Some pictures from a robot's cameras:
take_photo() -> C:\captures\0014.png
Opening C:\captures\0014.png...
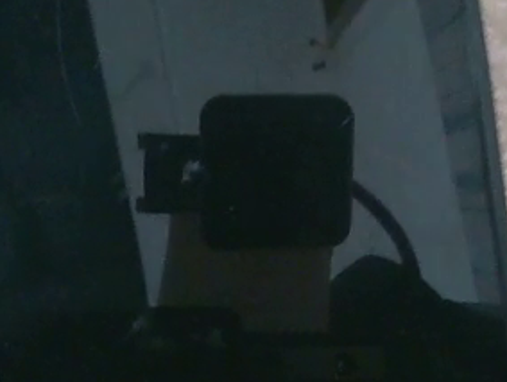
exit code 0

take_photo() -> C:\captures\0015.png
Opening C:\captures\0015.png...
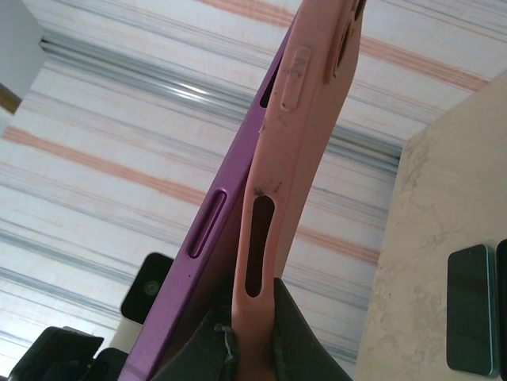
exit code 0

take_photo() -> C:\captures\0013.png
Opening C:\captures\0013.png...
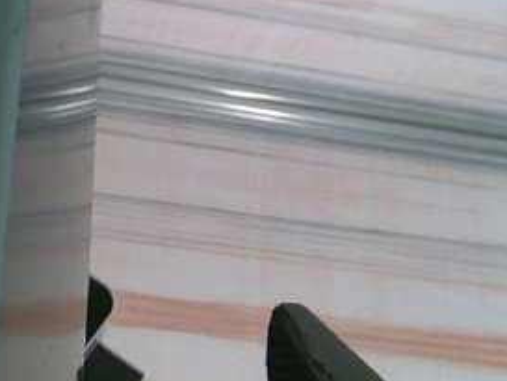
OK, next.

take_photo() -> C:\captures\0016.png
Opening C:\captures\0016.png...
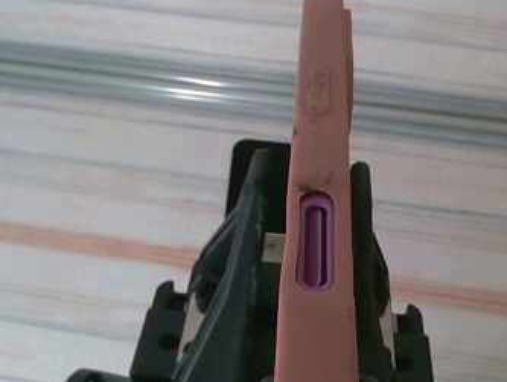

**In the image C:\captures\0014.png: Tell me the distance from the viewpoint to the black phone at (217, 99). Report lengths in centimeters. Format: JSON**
{"result_cm": 9.6}

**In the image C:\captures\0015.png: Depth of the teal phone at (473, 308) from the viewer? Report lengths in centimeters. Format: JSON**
{"result_cm": 36.4}

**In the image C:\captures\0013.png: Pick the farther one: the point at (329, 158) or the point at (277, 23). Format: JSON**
{"result": "point at (329, 158)"}

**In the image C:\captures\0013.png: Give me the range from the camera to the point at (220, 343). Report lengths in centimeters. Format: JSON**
{"result_cm": 80.4}

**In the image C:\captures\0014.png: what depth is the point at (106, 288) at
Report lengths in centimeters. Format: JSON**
{"result_cm": 9.9}

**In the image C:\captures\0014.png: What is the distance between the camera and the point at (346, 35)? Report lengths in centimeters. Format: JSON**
{"result_cm": 9.7}

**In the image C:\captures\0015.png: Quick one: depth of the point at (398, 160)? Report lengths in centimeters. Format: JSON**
{"result_cm": 77.2}

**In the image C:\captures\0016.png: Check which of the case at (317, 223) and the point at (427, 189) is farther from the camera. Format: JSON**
{"result": "point at (427, 189)"}

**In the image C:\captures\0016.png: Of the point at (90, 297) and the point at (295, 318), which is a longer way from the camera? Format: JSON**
{"result": "point at (90, 297)"}

